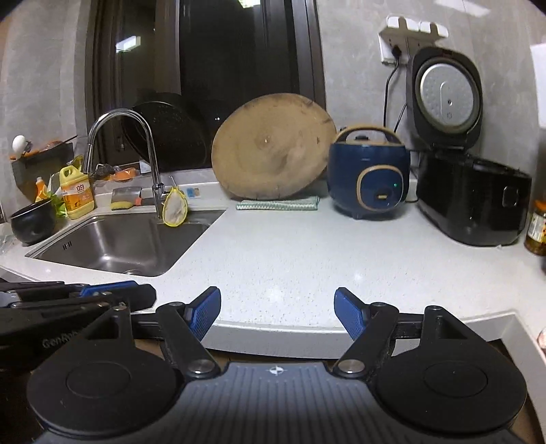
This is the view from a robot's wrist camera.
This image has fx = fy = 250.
> Along the viewing direction, how far away is point (60,195)?
79 centimetres
> So how far away from us is point (99,103) in this picture?
93 centimetres
> Along the viewing direction, how far away is point (263,294)?
38 centimetres
> Order point (92,273) and point (434,279) by distance to the camera: which is closest?
Point (434,279)
